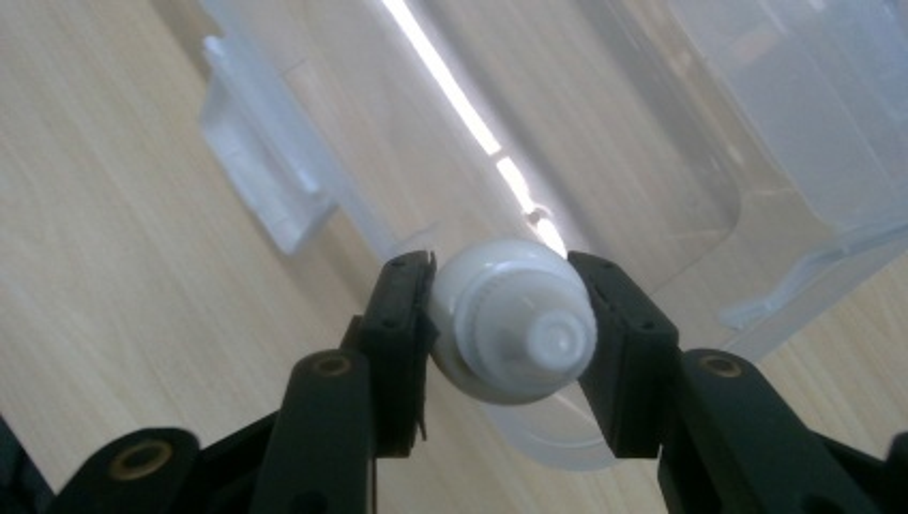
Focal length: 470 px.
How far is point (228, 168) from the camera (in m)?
0.196
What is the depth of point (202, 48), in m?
0.247
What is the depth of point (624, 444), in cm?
7.8
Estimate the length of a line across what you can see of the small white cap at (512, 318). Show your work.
Actual span ≈ 3.0 cm
Endpoints: (504, 240), (522, 404)
Span in pixels = √((522 − 504)² + (404 − 240)²) = 165 px
